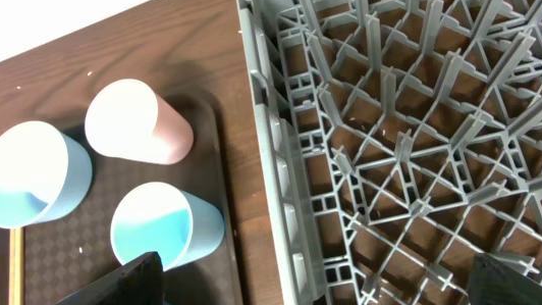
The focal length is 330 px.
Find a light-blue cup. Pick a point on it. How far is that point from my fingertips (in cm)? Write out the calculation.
Where the fingertips would meet: pixel (319, 282), depth ≈ 9.5 cm
Light-blue cup: pixel (44, 161), depth ≈ 40.9 cm
Forward = object depth - fingertip depth = 40.9 - 9.5 = 31.4 cm
Right of the fingertips ≈ -34.5 cm
Down from the fingertips ≈ -3.3 cm
Distance = √(forward² + right² + down²) = √(31.4² + (-34.5)² + (-3.3)²) = 46.8 cm
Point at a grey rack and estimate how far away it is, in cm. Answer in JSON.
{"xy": [518, 152], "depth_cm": 29.7}
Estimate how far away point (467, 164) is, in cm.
30.9
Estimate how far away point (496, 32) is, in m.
0.327
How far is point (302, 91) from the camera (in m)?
0.353
